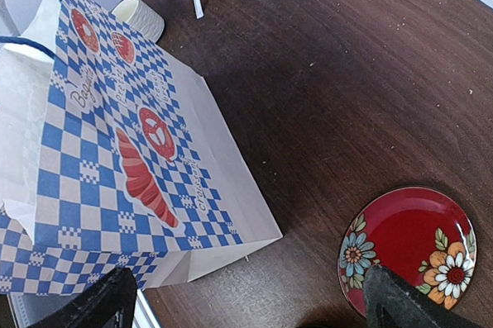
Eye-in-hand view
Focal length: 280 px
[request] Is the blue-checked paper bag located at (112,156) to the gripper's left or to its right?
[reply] left
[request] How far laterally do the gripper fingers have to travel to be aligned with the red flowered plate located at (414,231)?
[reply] right 18.3 centimetres
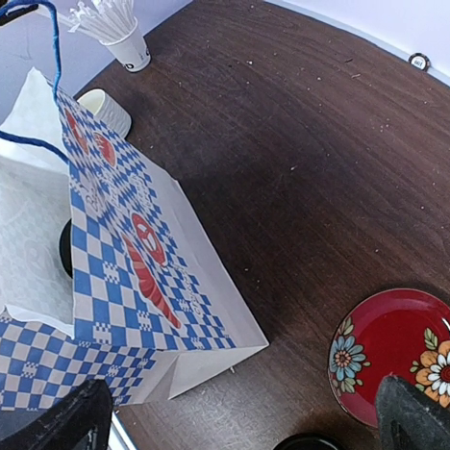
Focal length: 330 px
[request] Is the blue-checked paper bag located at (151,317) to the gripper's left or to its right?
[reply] left
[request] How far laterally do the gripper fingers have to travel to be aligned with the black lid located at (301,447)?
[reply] right 6.3 centimetres
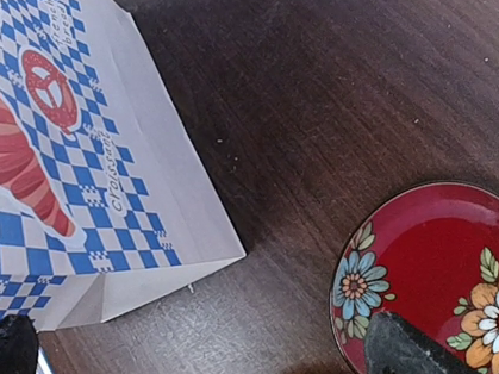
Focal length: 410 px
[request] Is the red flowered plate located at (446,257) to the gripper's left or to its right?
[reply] right
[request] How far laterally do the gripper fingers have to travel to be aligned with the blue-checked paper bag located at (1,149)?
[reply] left 7.5 centimetres
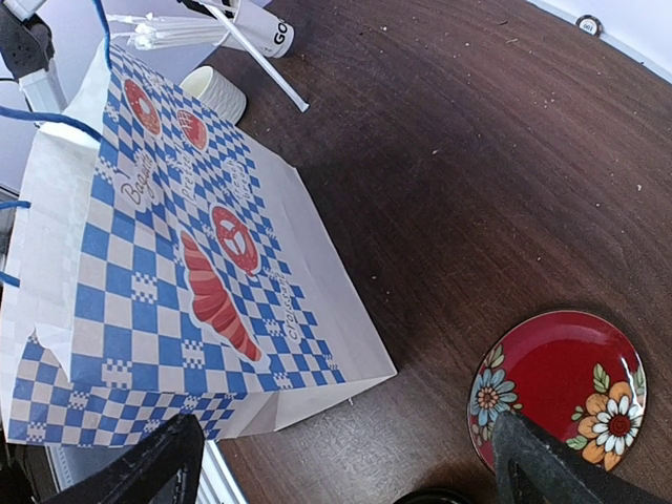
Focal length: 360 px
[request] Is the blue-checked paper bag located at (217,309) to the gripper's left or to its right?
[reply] left
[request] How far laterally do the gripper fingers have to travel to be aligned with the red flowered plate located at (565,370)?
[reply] right 18.6 centimetres
